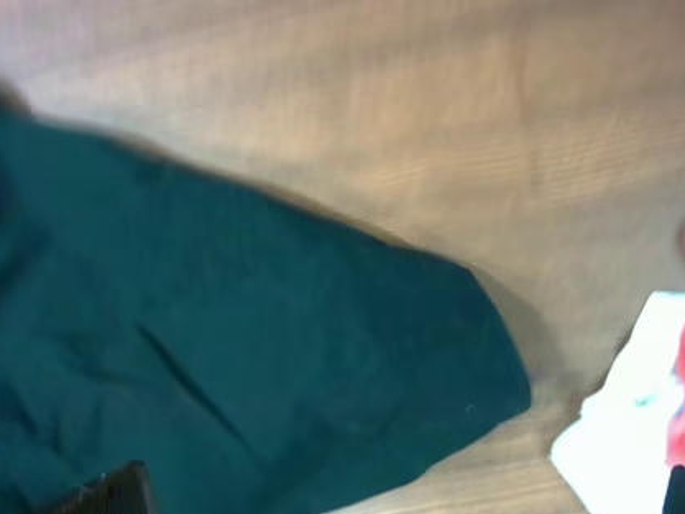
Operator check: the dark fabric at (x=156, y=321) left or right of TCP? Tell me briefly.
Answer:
Hmm, left.
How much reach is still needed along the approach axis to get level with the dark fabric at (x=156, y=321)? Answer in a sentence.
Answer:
That'd be 0.196 m.
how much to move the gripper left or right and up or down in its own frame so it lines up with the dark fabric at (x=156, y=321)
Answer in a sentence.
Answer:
It's 0.152 m to the left and 0.069 m down in the gripper's frame.
